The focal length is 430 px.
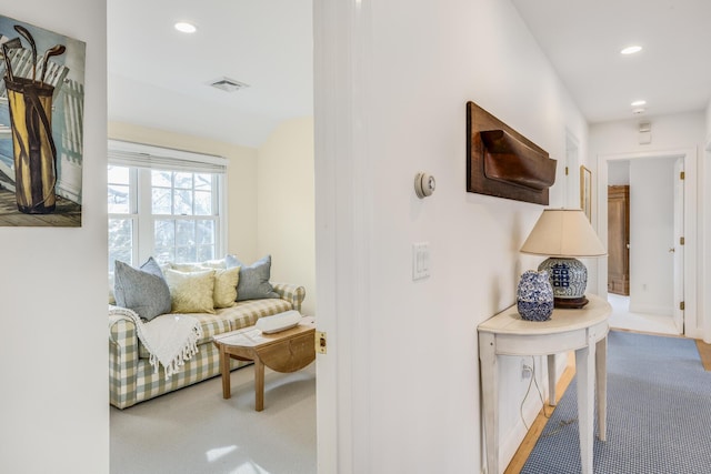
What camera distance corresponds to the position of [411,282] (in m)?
1.31

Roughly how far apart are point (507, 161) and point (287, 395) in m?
2.26

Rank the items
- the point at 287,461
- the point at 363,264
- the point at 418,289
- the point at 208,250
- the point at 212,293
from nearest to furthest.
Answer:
the point at 363,264, the point at 418,289, the point at 287,461, the point at 212,293, the point at 208,250

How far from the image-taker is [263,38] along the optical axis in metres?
2.73

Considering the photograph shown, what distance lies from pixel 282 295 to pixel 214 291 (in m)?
0.68

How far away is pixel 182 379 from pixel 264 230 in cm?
222

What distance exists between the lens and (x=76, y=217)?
1.13 metres

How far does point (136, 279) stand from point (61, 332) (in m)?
2.34

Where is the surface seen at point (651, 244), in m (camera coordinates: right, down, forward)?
(4.05, 0.11, 5.88)

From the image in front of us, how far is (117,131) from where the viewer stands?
3.80 metres

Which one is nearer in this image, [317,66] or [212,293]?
[317,66]

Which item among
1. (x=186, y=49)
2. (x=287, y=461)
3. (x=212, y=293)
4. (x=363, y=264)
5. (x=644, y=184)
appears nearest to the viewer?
(x=363, y=264)

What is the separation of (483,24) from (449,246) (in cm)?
104

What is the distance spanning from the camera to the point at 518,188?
7.28 ft

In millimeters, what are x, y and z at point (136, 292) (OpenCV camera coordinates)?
(-1654, 419, 3240)

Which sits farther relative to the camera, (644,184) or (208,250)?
(644,184)

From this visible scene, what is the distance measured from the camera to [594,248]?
7.10 feet

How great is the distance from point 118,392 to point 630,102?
501 cm

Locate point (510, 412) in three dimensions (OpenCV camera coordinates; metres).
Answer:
(0.82, 0.93, 2.27)

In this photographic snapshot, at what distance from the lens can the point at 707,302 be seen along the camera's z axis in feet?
14.1

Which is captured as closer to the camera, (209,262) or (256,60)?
(256,60)

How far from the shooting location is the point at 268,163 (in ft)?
16.5

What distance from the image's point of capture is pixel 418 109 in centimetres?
136
